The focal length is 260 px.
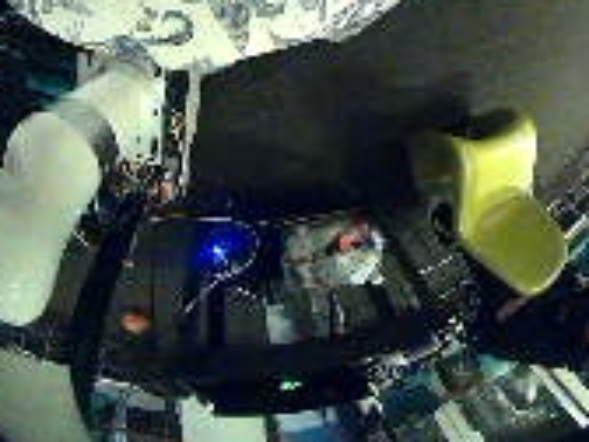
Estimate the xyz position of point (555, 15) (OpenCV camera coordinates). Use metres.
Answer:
(1.852, -1.105, 0.903)

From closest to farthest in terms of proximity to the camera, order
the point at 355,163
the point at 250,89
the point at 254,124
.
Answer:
the point at 250,89
the point at 254,124
the point at 355,163

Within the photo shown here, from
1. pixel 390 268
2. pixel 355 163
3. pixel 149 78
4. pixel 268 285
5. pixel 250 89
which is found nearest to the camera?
pixel 149 78

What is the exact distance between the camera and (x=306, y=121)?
1.14m

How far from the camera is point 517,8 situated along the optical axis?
86.0cm

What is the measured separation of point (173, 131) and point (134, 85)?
520 mm

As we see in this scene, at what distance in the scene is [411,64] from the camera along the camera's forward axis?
1.02m

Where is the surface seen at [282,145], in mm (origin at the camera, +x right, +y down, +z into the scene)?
(-59, -339, 1212)

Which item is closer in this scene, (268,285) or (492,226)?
(492,226)

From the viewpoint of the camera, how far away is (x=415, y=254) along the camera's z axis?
2014 mm

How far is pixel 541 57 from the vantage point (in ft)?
3.65

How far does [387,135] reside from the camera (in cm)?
127.1

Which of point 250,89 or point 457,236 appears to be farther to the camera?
point 457,236

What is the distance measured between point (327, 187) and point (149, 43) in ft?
4.09

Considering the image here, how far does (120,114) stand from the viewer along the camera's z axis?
0.26m

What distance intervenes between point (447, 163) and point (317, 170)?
0.62m

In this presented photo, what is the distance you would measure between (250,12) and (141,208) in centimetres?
65.9

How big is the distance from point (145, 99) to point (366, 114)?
1.07 meters

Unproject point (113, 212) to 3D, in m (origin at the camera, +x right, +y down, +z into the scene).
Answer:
(-0.428, 0.022, 0.604)

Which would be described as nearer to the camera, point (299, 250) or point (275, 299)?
point (299, 250)

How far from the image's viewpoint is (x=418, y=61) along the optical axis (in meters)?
1.01

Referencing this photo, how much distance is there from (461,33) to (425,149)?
64.0 centimetres

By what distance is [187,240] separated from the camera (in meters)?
1.22
